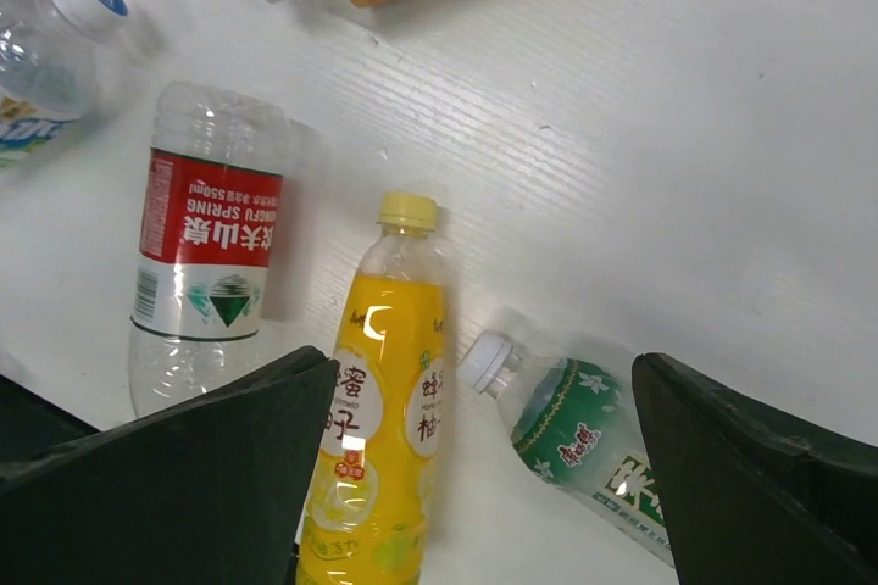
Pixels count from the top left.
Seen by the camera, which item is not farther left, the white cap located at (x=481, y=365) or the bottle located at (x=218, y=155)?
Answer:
the white cap
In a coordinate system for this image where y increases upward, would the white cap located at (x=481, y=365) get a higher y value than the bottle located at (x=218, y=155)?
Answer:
no
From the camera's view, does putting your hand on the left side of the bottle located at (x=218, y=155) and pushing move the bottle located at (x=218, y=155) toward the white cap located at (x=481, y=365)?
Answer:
yes
